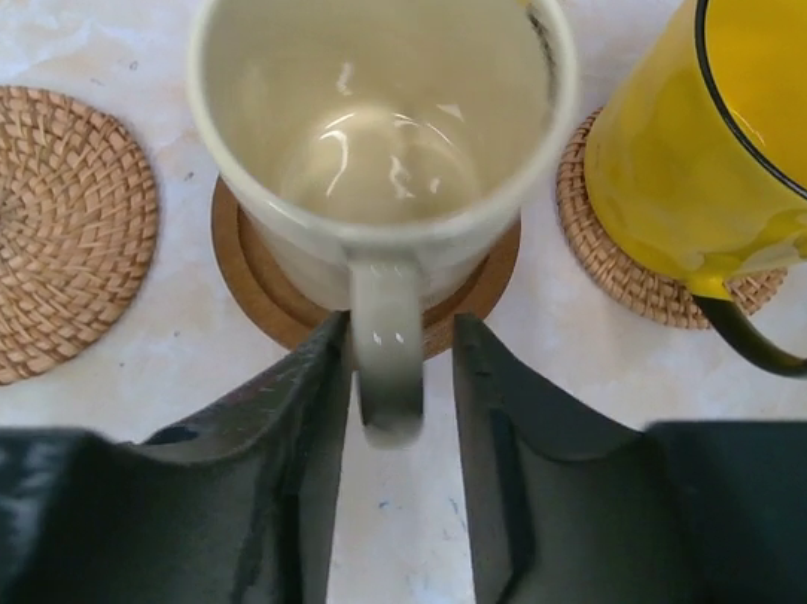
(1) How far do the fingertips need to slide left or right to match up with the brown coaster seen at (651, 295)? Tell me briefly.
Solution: 90 millimeters to the right, approximately.
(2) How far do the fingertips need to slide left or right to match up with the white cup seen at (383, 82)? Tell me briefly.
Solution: 6 millimeters to the left, approximately.
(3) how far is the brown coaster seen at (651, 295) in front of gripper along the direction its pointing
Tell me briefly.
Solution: Around 45 millimeters to go.
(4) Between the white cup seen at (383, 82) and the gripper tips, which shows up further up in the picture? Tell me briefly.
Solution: In the picture, the white cup seen at (383, 82) appears further up.
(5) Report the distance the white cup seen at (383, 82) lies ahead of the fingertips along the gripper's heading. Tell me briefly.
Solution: 56 millimeters or so.
